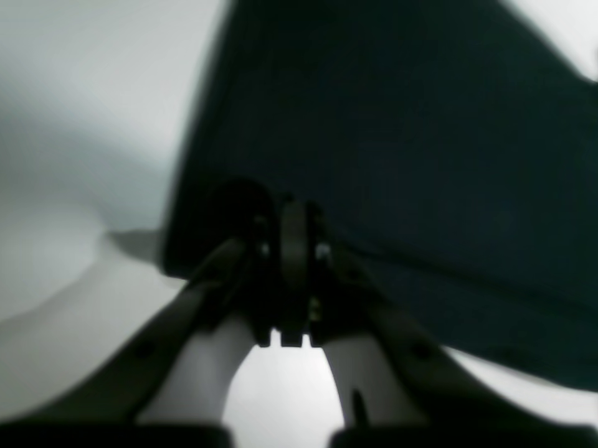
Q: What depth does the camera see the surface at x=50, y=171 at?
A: 0.15 m
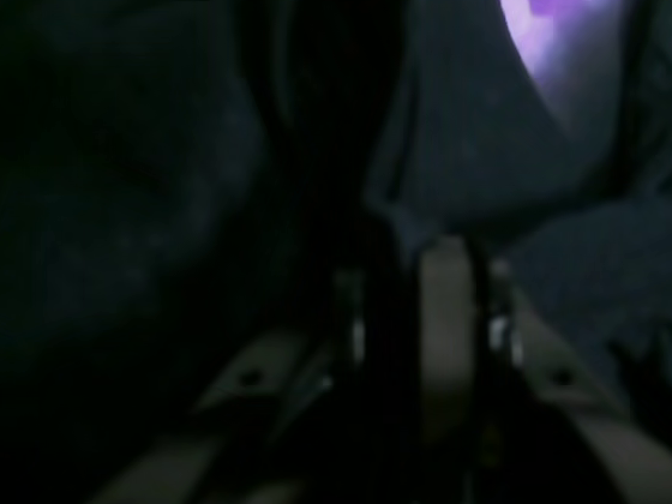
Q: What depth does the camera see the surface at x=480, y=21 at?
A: 0.17 m
